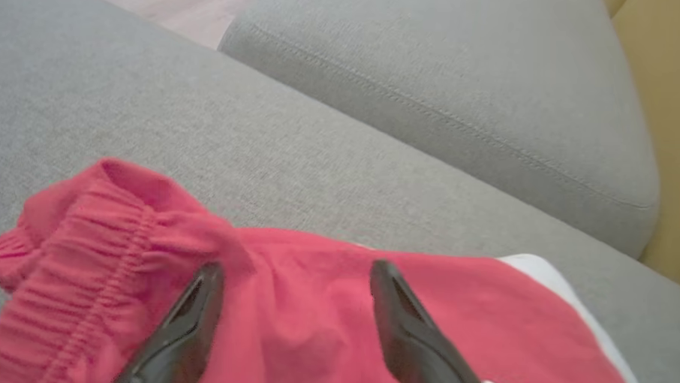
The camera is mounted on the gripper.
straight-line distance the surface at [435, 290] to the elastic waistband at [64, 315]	125 mm
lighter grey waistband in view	no
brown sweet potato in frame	no
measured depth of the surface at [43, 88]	206 mm
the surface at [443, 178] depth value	263 mm
